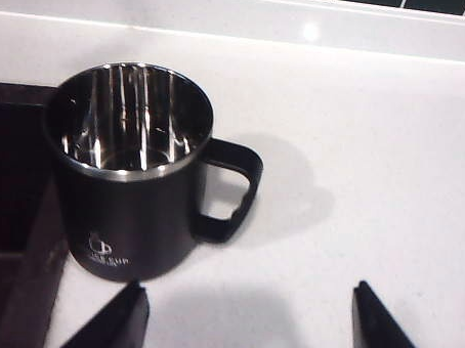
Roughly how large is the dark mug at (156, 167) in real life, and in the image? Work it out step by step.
True size ≈ 12.5 cm
Opposite edges: (134, 63), (178, 263)
Size in the image = √((178 − 134)² + (263 − 63)²) = 205 px
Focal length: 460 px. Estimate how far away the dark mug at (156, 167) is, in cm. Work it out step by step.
Distance = focal length × true size ÷ size in the image = 460 × 12.5 ÷ 205 = 28.0 cm
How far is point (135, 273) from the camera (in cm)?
27.7
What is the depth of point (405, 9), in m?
0.52
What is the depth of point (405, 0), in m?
0.52
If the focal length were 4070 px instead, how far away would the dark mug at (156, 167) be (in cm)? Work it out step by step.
Distance = focal length × true size ÷ size in the image = 4070 × 12.5 ÷ 205 = 248.2 cm
